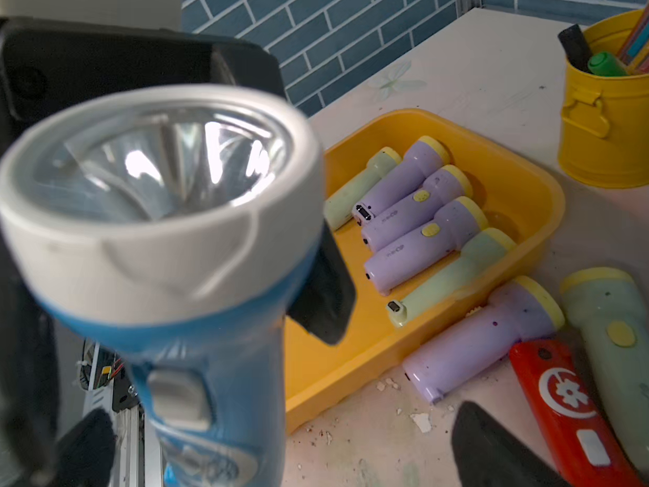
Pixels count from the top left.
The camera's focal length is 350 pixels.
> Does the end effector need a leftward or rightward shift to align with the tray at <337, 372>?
Right
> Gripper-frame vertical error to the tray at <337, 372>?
Down 134mm
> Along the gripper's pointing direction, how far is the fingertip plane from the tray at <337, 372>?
133mm
